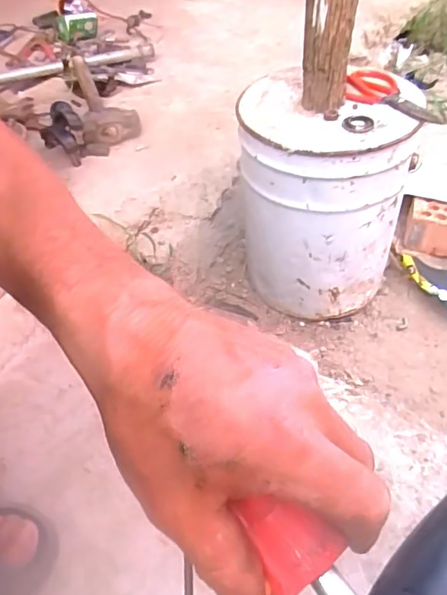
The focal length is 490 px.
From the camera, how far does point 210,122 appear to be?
116.1 cm

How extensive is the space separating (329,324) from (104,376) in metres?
0.794

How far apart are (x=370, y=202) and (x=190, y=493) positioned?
0.646m

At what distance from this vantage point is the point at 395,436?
2.313ft

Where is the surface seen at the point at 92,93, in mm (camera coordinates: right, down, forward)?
(-303, -474, 1152)

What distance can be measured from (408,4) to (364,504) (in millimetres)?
2044

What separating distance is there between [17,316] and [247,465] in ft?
2.115

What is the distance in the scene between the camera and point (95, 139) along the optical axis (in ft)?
3.572

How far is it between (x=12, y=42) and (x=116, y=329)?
5.467 feet

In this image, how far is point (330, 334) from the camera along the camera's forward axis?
94.6 centimetres

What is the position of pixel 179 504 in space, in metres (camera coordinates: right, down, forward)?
(-0.017, 0.080, 0.191)

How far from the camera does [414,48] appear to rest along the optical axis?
6.260ft

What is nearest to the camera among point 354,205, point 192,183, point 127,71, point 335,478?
point 335,478

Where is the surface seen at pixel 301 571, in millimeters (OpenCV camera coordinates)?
(33, 114, 206)

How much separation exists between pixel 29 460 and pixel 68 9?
1.516m

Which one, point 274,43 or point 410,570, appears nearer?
point 410,570

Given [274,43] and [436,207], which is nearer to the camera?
[436,207]

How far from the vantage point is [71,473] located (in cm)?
59.9

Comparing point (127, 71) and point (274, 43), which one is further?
point (274, 43)

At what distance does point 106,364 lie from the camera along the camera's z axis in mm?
202

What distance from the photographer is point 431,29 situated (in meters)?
1.867

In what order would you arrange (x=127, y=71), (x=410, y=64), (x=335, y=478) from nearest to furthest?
(x=335, y=478), (x=127, y=71), (x=410, y=64)

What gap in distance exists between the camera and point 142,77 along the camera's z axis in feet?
4.324
